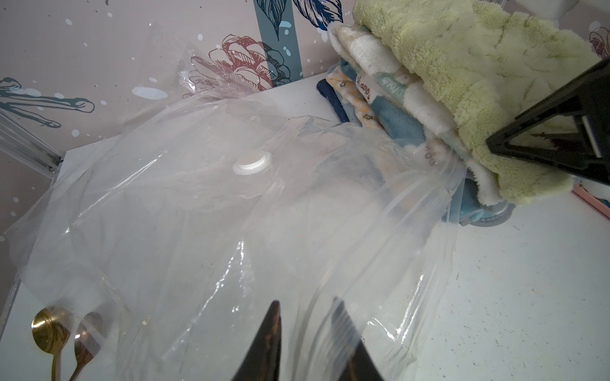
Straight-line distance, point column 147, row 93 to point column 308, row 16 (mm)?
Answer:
410
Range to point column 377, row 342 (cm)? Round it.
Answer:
25
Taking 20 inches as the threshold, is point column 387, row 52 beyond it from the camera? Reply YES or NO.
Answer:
NO
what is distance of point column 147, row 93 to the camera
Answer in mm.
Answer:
490
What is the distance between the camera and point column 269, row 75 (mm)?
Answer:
559
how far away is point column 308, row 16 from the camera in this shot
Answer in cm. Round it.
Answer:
50
